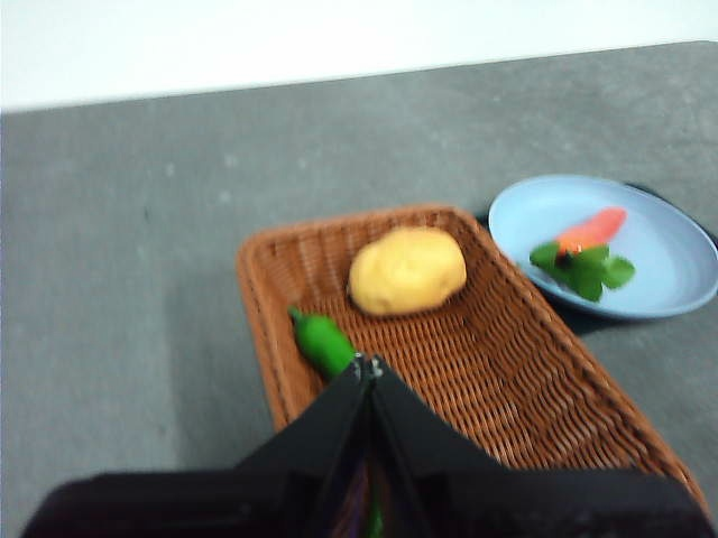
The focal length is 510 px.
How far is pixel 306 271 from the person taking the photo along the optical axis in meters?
0.413

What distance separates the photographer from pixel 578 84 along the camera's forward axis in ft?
2.639

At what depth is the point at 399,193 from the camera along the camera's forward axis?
21.82 inches

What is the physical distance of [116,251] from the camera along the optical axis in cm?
45.8

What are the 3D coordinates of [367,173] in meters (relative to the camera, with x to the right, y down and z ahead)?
(0.000, -0.111, 0.582)

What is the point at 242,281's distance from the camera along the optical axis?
1.161ft

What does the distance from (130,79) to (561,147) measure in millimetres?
568

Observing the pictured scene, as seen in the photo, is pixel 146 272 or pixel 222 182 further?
pixel 222 182

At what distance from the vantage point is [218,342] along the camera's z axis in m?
0.391

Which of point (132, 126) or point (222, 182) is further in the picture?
point (132, 126)

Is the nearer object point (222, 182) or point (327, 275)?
point (327, 275)

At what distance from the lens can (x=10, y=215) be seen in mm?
487

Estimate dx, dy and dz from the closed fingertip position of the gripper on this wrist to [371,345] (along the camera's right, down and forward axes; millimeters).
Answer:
(3, 30, 248)

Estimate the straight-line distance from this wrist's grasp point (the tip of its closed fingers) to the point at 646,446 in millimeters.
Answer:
222

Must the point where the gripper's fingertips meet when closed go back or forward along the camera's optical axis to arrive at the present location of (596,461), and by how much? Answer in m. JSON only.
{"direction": "forward", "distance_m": 0.166}

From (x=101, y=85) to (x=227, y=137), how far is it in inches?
7.80

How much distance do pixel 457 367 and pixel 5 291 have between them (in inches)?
14.39

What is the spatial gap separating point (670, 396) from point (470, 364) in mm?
148

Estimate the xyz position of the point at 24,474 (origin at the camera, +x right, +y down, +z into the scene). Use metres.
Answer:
(-0.207, 0.124, 0.307)

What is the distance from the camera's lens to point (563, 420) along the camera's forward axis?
0.319 meters

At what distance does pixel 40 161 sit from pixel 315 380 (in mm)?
430

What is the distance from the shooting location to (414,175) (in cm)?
58.4

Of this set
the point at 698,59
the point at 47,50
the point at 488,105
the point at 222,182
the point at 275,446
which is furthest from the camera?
the point at 698,59

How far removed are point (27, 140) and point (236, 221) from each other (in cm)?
29.6

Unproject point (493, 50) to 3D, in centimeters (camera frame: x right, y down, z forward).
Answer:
(20.7, -36.1, 84.3)

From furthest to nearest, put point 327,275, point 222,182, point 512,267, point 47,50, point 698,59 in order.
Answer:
point 698,59 > point 47,50 > point 222,182 > point 327,275 > point 512,267

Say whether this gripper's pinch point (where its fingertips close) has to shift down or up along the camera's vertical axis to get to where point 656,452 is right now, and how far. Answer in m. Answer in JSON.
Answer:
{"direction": "down", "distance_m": 0.071}
